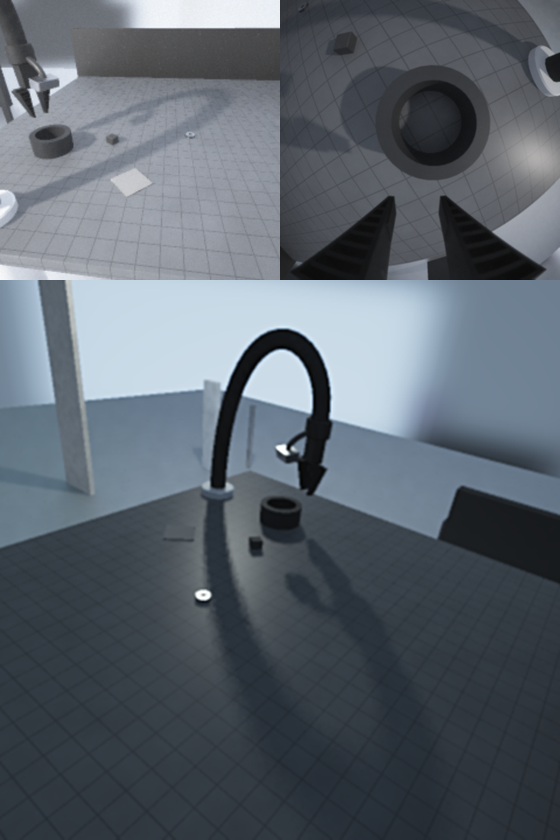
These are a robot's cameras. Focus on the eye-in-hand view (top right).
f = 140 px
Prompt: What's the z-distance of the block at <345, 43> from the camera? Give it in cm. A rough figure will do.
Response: Its depth is about 13 centimeters.

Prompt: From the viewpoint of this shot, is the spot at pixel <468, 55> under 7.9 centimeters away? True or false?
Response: false

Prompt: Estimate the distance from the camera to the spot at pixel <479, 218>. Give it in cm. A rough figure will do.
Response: Maybe 19 centimeters.

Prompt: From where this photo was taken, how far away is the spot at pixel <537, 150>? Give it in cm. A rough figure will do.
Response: Approximately 17 centimeters.

